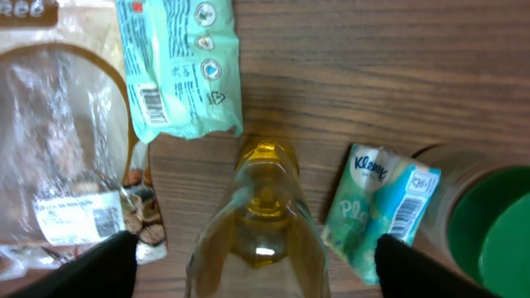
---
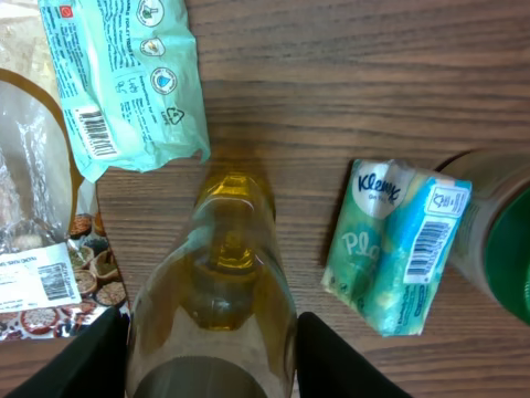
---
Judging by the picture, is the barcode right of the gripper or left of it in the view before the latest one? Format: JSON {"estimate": "left"}
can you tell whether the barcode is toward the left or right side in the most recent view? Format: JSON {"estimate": "right"}
